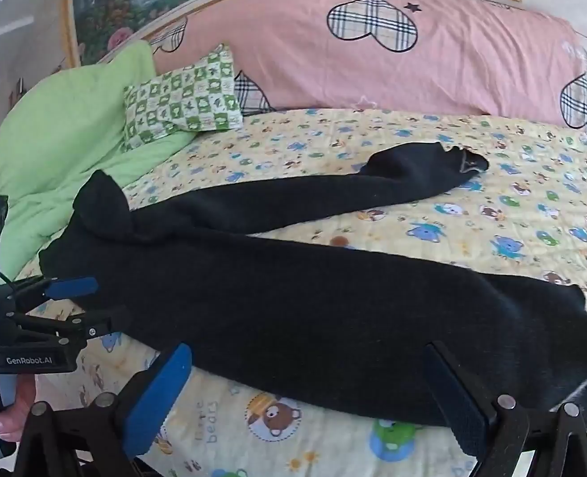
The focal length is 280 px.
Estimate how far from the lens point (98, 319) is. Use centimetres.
The depth is 15.0cm.
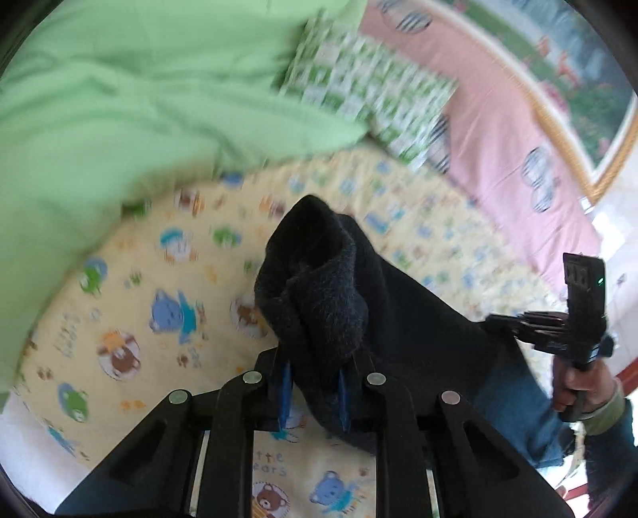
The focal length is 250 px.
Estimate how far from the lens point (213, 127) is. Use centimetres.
The depth is 20.1cm.
